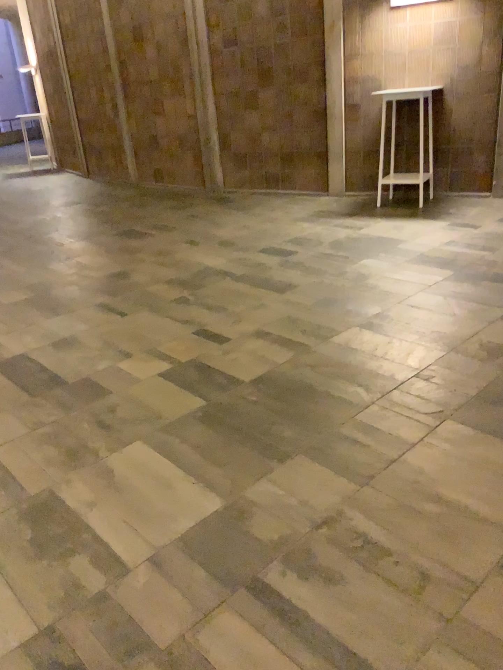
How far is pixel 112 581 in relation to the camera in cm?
173

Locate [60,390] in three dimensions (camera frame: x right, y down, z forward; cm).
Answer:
(-100, 33, 292)

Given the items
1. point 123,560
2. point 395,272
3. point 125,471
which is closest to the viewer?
point 123,560

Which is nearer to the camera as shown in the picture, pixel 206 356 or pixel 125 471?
pixel 125 471

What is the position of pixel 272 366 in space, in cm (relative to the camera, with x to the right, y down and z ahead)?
(12, 21, 295)

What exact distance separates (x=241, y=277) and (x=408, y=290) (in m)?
1.30

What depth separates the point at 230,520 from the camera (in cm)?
192

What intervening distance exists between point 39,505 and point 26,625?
54 cm

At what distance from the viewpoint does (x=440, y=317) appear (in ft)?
11.0

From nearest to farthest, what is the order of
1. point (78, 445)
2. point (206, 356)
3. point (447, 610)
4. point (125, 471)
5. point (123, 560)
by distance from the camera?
1. point (447, 610)
2. point (123, 560)
3. point (125, 471)
4. point (78, 445)
5. point (206, 356)

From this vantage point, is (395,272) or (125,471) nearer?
(125,471)

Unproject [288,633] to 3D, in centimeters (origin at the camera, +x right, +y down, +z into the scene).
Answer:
(10, 83, 150)

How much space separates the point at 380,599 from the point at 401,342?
1.71 m

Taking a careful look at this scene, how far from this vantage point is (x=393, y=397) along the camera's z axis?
2.57m

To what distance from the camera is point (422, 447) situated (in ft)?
7.24

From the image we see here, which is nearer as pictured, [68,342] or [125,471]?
[125,471]

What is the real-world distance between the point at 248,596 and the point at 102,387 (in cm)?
156

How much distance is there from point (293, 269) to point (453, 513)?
286 centimetres

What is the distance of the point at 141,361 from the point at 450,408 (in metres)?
1.66

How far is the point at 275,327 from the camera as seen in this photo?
3.43 meters

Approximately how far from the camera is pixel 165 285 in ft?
14.3

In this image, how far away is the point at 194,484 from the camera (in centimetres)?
212

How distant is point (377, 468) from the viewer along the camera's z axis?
6.92 feet
